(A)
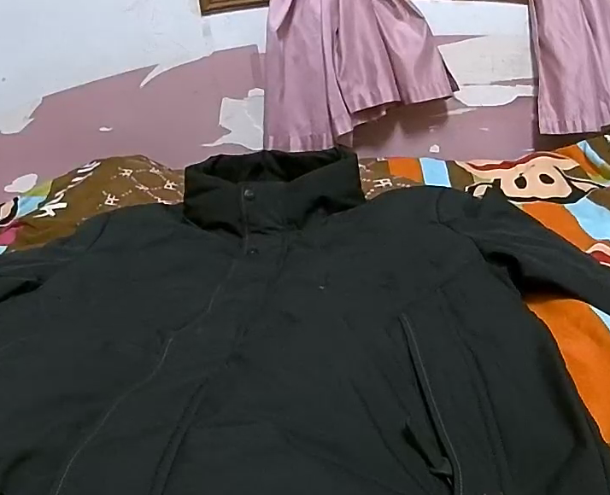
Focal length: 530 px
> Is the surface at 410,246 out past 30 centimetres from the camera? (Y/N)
Y.
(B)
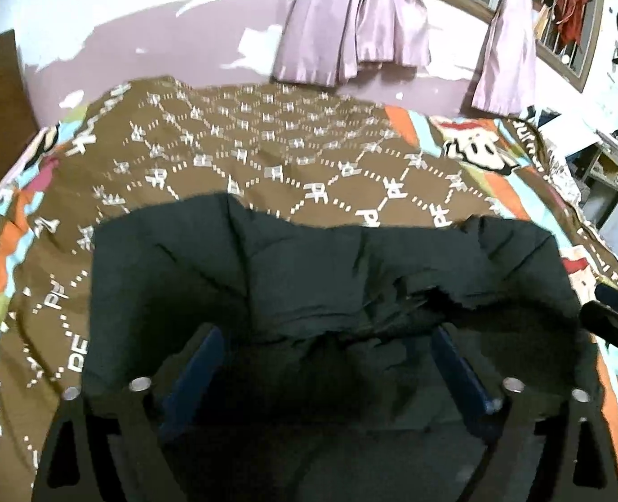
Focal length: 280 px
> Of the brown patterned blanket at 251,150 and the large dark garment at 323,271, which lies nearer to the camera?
The large dark garment.
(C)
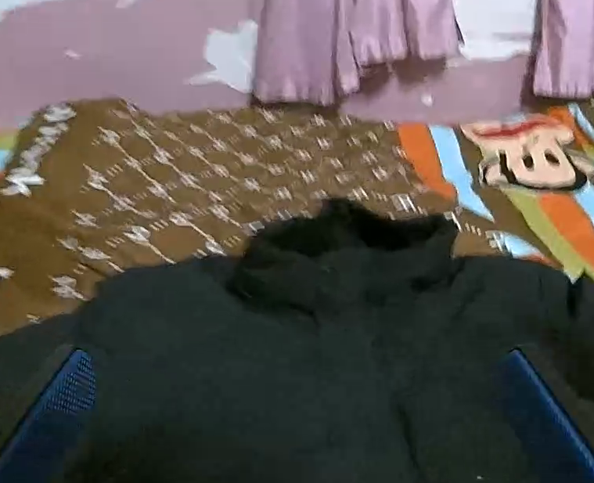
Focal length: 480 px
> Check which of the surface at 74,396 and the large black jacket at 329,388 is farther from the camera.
The large black jacket at 329,388.
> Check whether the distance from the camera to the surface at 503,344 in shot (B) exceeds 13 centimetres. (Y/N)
Y.
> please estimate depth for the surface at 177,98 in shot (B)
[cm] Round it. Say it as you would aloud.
Forty-eight centimetres.
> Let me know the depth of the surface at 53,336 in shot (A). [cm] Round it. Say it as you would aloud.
Thirty-eight centimetres.
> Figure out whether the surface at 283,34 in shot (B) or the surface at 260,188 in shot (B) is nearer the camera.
The surface at 260,188 in shot (B).
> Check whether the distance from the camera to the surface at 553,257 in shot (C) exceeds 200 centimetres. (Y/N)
N.
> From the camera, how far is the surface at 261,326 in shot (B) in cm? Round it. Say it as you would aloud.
Eighteen centimetres.
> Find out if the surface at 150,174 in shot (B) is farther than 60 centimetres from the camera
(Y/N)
N.
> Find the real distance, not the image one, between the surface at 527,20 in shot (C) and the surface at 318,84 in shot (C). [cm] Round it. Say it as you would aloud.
Sixty-two centimetres.
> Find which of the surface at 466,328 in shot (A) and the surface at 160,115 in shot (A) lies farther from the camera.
The surface at 160,115 in shot (A).
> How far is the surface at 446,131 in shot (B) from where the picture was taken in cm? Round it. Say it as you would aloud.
Seventy-three centimetres.
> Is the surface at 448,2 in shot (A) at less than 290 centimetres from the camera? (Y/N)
Y.
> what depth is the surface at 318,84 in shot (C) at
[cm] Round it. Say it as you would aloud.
One hundred six centimetres.
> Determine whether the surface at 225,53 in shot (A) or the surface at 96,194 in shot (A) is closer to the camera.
The surface at 96,194 in shot (A).
